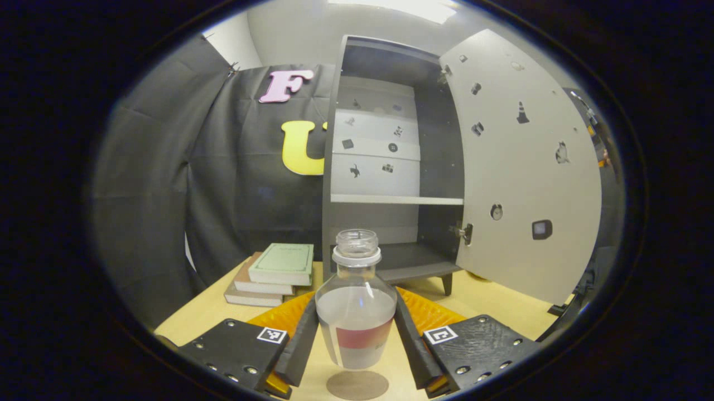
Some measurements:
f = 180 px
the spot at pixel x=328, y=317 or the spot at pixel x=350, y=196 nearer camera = the spot at pixel x=328, y=317
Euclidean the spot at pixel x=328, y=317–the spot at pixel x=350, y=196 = 28.2 cm
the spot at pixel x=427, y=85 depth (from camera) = 53.8 cm
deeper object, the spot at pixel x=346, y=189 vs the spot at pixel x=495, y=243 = the spot at pixel x=346, y=189
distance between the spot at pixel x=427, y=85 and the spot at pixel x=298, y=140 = 65.2 cm
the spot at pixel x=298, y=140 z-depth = 76.6 cm
